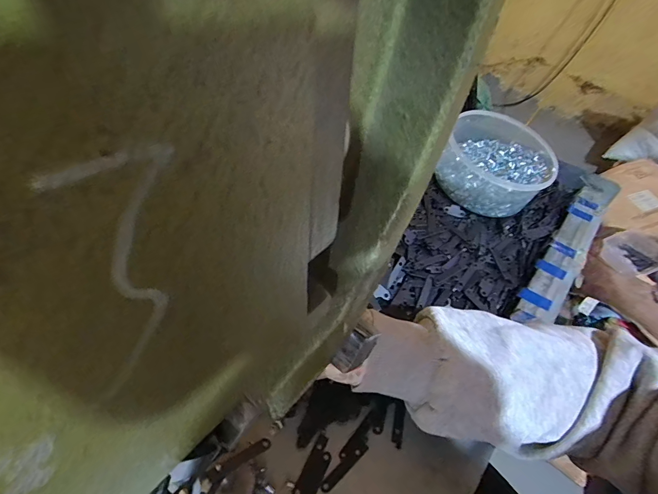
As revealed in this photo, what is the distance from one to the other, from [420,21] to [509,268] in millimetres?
400

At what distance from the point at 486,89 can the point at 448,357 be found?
193.8 cm

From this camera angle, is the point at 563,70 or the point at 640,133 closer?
the point at 640,133

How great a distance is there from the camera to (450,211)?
50.8cm

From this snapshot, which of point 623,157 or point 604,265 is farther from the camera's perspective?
point 623,157

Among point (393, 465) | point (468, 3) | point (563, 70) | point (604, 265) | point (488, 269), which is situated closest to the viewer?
point (468, 3)

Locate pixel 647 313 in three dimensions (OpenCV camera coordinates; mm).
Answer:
(658, 137, 779)

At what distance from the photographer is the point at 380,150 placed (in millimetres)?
142

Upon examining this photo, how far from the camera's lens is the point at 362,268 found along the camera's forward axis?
149 millimetres

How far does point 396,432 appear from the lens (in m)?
0.331

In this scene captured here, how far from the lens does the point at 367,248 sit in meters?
0.148

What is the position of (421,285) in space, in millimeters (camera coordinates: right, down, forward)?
(104, 43, 424)

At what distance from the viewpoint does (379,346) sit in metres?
0.289

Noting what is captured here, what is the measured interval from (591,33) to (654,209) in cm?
100.9

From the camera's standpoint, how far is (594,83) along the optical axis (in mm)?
2230

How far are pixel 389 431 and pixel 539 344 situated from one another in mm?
145

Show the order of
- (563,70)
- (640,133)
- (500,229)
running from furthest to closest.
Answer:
1. (563,70)
2. (640,133)
3. (500,229)

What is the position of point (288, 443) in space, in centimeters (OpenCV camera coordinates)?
(-3.4, 16.6, 31.9)

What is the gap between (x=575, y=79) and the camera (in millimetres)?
2322

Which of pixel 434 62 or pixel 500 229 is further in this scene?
pixel 500 229

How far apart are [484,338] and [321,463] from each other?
0.552 ft

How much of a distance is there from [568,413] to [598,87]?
8.560 ft

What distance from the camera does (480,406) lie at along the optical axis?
0.903ft
